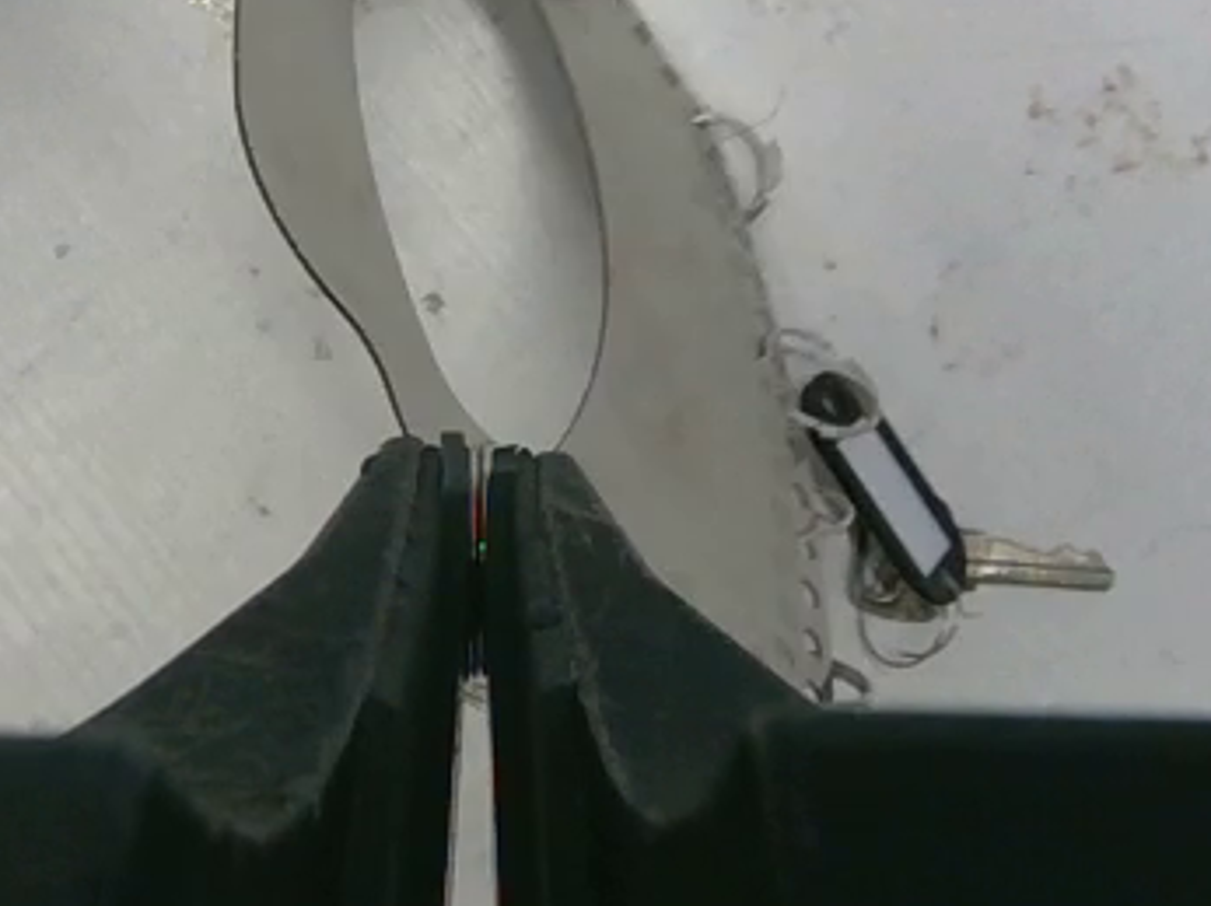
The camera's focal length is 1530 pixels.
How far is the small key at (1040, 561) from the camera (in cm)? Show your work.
Actual span ≈ 2.8 cm
Endpoints: (966, 559), (1106, 564)
Span in the image = sqrt((1106 - 966)^2 + (564 - 559)^2) = 140 px
Distance = focal length * actual span / span in the image = 1530 * 2.8 / 140 = 30.6 cm
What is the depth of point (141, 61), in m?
0.283
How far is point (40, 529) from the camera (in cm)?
28.1
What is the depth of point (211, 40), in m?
0.284
